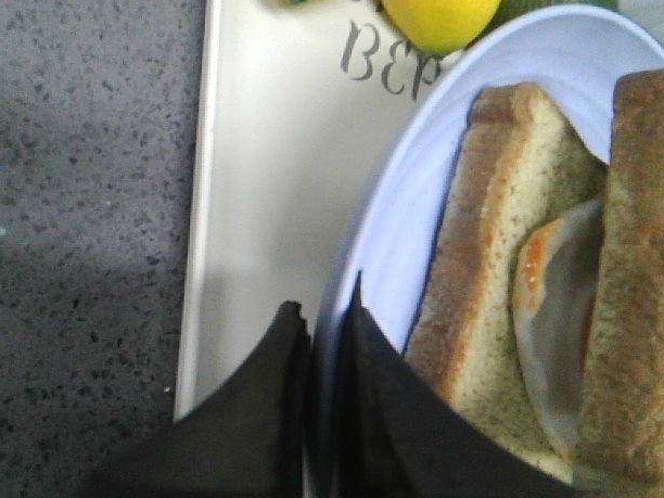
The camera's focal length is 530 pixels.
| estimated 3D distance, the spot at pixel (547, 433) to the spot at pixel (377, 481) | 12 cm |
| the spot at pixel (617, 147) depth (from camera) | 16 cm |
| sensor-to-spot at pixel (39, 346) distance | 14 cm |
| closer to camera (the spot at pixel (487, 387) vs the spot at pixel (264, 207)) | the spot at pixel (487, 387) |
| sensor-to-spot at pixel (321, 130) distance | 21 cm |
